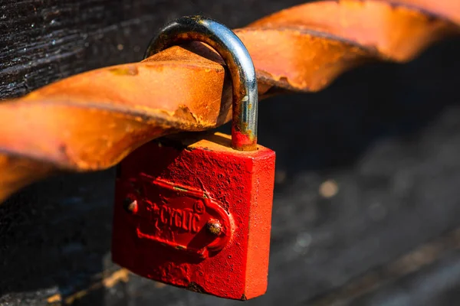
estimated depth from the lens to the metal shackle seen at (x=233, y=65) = 24 centimeters
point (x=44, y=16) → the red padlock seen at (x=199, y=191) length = 7 centimeters
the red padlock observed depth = 25 centimeters
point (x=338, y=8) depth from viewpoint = 29 centimeters
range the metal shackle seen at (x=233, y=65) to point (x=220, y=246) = 5 centimeters
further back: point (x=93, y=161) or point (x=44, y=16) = Point (x=44, y=16)
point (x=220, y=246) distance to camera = 25 centimeters
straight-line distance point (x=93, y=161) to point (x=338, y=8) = 11 centimeters
